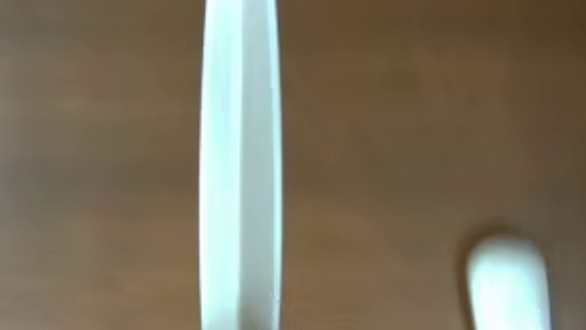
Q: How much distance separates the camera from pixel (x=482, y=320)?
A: approximately 0.208 m
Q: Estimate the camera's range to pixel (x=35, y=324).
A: approximately 0.204 m
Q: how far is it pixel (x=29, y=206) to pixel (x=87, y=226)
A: approximately 0.019 m
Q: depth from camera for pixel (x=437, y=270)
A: approximately 0.207 m
